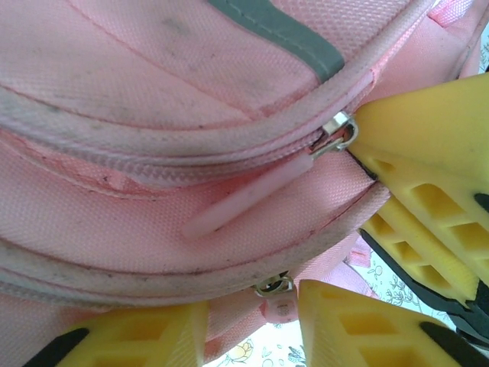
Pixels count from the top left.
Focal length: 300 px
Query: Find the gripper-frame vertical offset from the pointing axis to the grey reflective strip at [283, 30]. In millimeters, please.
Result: Moving 74 millimeters up aligns it.
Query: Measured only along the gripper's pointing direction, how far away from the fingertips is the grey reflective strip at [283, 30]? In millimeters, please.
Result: Still 11 millimeters.
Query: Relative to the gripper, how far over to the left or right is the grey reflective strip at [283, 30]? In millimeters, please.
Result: Something like 7 millimeters to the right.
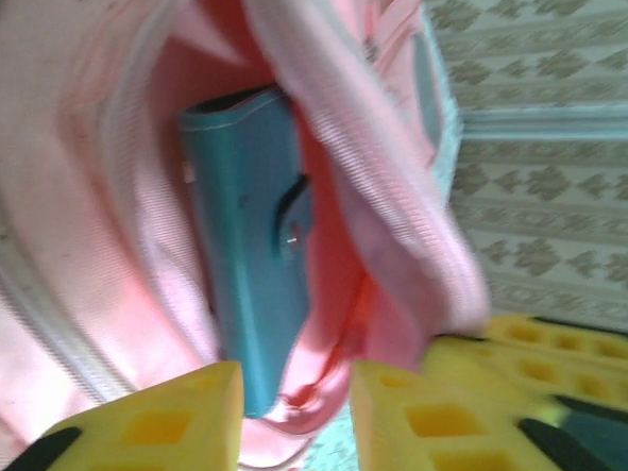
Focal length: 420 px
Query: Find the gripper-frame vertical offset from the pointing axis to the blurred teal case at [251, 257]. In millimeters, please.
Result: Moving 3 millimeters up aligns it.
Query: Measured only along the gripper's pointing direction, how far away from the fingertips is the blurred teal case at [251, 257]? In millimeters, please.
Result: Still 49 millimeters.
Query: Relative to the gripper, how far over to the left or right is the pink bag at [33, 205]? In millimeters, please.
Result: Something like 70 millimeters to the left.
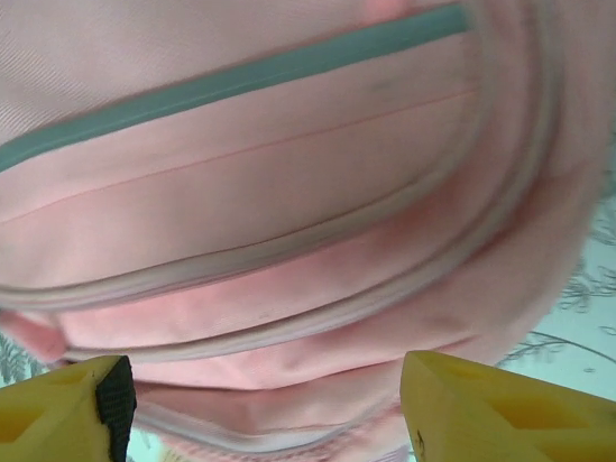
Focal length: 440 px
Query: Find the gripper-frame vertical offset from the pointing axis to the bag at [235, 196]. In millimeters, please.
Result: Moving 15 millimeters up aligns it.
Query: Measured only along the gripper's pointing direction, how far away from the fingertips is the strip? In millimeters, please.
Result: Still 78 millimeters.
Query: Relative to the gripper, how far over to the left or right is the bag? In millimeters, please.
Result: Something like 9 millimeters to the left.
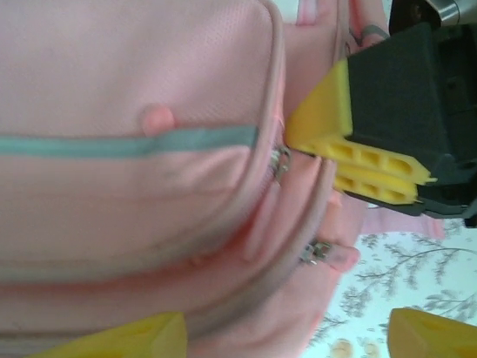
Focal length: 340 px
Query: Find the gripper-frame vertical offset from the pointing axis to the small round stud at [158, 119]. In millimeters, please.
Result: Moving 39 millimeters up aligns it.
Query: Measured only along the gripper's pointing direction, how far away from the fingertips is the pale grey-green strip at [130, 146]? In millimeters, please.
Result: Still 74 millimeters.
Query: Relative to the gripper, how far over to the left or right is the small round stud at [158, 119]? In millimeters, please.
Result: Something like 56 millimeters to the left.
